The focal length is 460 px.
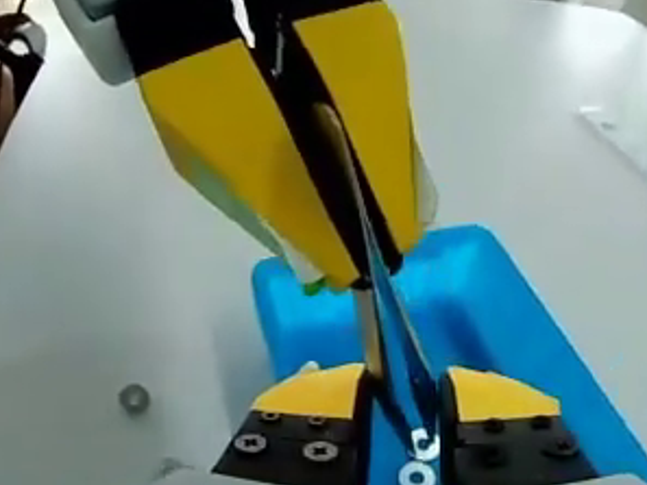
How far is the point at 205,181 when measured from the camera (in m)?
0.08

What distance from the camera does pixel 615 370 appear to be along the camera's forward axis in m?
0.22

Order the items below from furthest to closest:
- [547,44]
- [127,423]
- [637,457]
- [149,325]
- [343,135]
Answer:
[547,44] > [149,325] > [127,423] > [637,457] > [343,135]

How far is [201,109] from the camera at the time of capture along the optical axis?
74 mm

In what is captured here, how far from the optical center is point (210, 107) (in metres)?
0.07

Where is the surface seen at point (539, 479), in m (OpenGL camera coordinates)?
(0.034, -0.042, -0.065)

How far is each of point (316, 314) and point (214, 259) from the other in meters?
0.08

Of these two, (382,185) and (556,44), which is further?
(556,44)

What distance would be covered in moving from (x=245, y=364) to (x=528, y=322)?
0.453 feet

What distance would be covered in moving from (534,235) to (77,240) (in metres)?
0.31

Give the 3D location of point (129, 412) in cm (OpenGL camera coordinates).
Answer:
(-9.5, -8.4, -19.9)

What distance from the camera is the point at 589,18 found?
0.77 m

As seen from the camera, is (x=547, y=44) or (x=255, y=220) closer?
(x=255, y=220)

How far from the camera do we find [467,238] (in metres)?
0.23

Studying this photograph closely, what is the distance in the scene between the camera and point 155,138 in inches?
13.64

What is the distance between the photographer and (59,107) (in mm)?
367

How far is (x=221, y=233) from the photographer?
0.931ft

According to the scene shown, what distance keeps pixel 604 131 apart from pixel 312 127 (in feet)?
1.50

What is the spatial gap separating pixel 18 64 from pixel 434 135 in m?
0.88

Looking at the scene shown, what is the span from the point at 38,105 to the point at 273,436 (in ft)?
1.37

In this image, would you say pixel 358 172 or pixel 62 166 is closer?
pixel 358 172

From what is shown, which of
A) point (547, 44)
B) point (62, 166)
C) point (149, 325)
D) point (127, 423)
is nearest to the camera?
point (127, 423)

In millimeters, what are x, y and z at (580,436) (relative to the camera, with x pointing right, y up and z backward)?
(107, -91, -169)
